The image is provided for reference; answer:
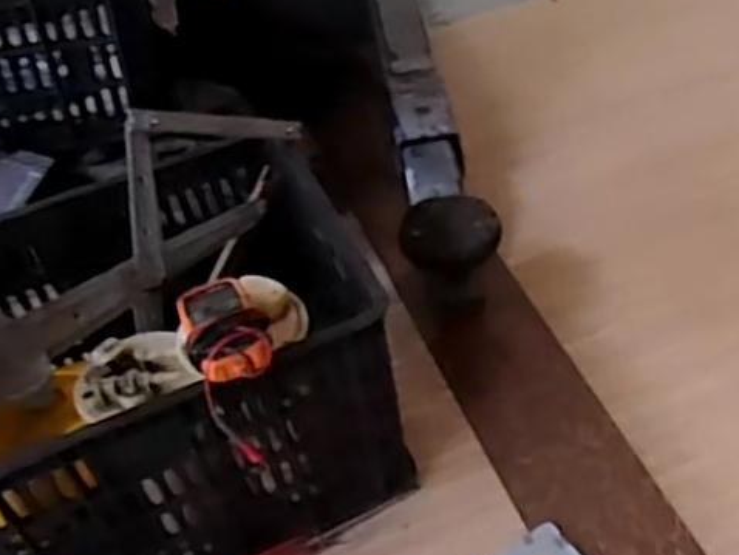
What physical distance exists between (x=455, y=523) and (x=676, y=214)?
0.623 meters

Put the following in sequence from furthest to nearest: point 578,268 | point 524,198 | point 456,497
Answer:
point 524,198
point 578,268
point 456,497

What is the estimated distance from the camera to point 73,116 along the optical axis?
124.5 centimetres

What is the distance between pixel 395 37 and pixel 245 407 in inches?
33.97

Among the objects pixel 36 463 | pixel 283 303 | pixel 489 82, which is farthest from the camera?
pixel 489 82

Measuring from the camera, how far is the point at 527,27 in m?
1.789

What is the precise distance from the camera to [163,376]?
91.0 centimetres

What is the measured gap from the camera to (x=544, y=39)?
1.776m

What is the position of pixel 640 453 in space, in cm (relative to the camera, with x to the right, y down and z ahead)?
(30.6, 19.9, 103.5)

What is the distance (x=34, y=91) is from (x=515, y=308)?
660 mm

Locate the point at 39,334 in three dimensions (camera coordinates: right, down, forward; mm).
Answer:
(-313, 55, 948)

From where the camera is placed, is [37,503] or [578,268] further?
[578,268]

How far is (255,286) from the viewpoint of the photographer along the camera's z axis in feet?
3.021

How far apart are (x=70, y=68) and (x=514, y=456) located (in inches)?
28.23

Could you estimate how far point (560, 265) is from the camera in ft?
4.084

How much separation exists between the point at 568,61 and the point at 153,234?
0.997 metres

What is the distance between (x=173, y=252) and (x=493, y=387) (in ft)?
1.373

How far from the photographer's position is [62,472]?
850mm

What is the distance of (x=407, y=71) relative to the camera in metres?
1.473

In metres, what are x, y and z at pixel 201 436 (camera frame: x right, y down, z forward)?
(-0.150, 0.145, 0.880)

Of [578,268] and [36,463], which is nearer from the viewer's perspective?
[36,463]

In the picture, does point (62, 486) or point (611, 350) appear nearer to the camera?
point (62, 486)

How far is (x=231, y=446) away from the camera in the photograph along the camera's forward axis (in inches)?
35.93
